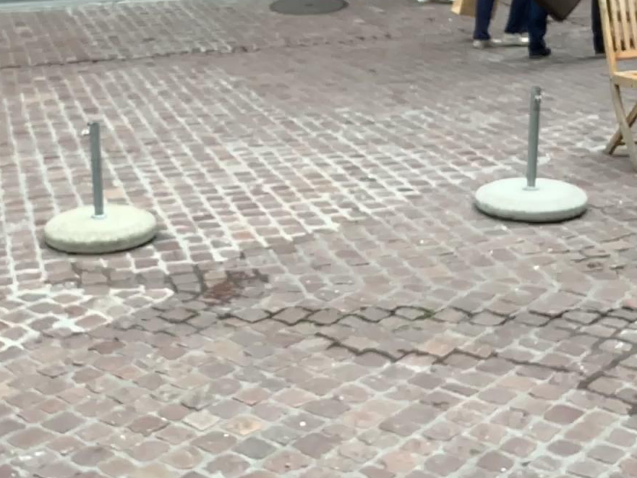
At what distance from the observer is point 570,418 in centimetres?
325

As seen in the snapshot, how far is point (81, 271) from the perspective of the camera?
14.3ft

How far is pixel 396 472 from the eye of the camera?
2.97 meters

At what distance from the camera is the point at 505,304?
13.3 ft

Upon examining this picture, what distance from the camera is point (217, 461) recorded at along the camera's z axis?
118 inches

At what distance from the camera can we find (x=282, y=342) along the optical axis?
148 inches

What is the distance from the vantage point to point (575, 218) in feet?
16.2

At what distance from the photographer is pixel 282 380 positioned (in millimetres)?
3480

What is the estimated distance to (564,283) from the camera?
4.27 metres
